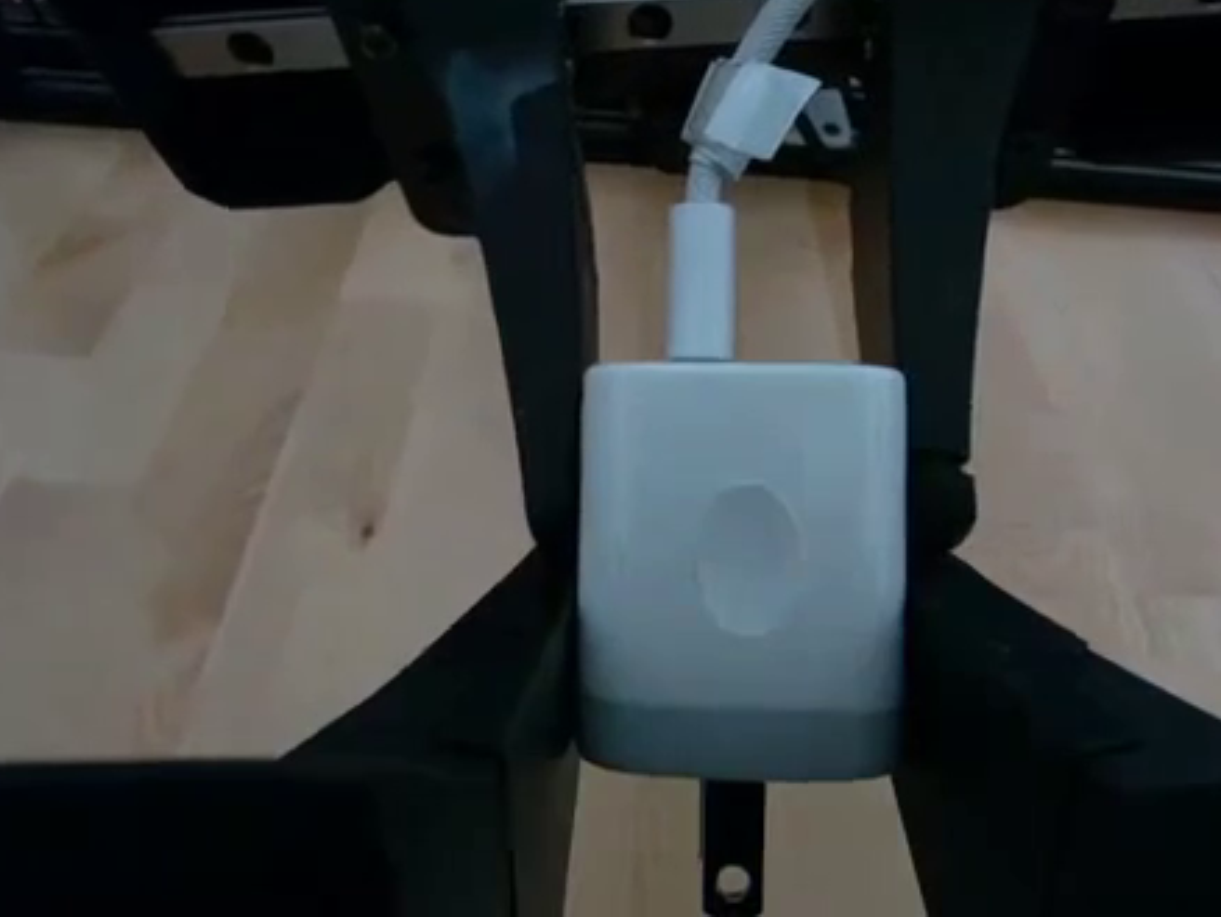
breadth of the small white charger block at (x=745, y=458) = 3.2 cm
